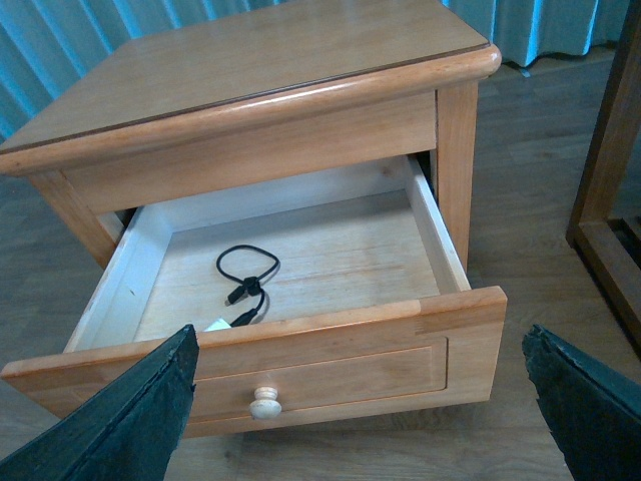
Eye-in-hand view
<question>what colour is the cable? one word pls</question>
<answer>Black</answer>
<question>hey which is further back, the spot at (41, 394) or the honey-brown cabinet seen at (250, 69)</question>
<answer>The honey-brown cabinet seen at (250, 69)</answer>
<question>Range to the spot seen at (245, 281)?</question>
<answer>45.1 cm</answer>
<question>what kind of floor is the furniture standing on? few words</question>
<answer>Grey-brown wood-look floor</answer>
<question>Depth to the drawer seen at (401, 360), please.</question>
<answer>30.0 cm</answer>
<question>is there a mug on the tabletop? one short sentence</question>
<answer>No, the tabletop is empty.</answer>
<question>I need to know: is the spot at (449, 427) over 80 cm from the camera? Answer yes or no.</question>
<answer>No</answer>
